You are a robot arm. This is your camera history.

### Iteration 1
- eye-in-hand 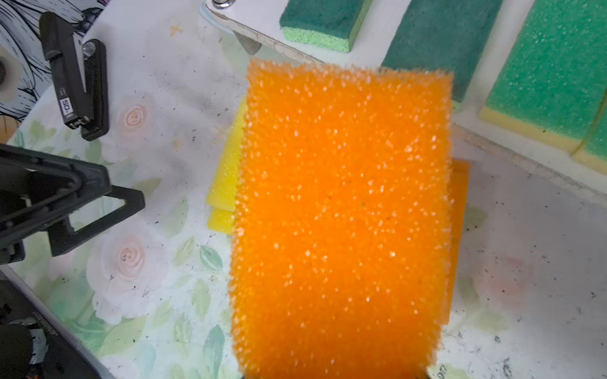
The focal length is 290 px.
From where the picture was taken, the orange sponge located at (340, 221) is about 8.3 cm away.
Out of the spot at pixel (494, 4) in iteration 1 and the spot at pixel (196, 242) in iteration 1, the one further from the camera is the spot at pixel (196, 242) in iteration 1.

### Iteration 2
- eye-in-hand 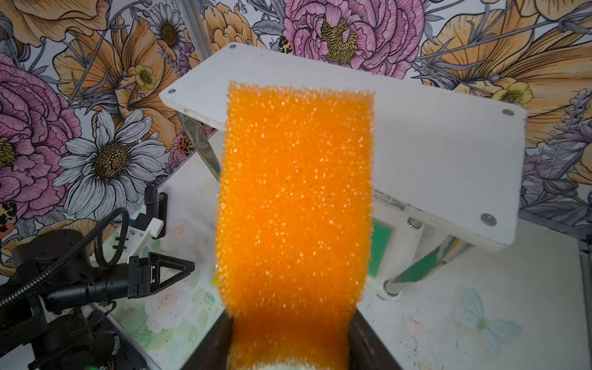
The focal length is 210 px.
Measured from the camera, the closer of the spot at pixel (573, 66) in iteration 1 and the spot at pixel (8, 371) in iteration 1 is the spot at pixel (573, 66) in iteration 1.
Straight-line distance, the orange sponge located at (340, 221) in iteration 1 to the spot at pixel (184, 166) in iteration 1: 33.2 cm.
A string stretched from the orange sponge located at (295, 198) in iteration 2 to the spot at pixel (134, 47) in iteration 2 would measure 75.5 cm.
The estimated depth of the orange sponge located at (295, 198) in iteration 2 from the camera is 8.6 cm.
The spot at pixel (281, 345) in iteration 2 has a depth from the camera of 7.9 cm.
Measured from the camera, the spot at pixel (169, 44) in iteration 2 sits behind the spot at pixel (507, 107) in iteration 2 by 38.2 cm.
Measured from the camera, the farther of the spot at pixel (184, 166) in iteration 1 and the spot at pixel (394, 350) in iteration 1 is the spot at pixel (184, 166) in iteration 1.
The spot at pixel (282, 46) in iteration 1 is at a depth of 30.3 cm.
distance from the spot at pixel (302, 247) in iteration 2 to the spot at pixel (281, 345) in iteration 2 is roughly 3.5 cm
